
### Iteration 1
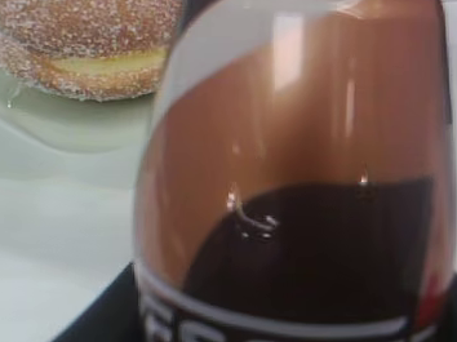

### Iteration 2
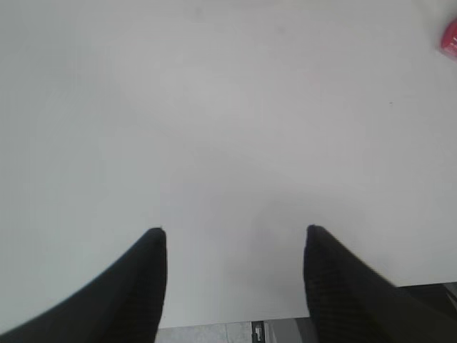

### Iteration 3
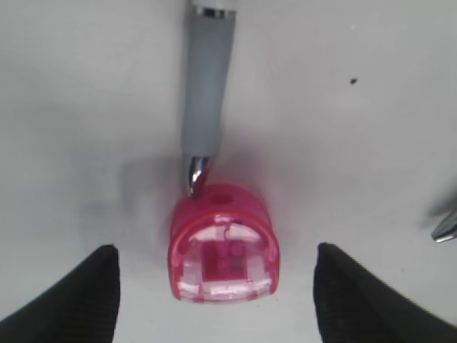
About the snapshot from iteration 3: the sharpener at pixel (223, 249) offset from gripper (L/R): 0.002 meters right
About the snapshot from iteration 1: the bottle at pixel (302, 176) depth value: 0.078 meters
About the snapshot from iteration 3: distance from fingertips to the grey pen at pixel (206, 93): 0.056 meters
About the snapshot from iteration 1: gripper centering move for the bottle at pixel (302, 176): 0.001 meters right, 0.041 meters up
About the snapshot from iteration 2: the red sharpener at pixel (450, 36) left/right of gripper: right
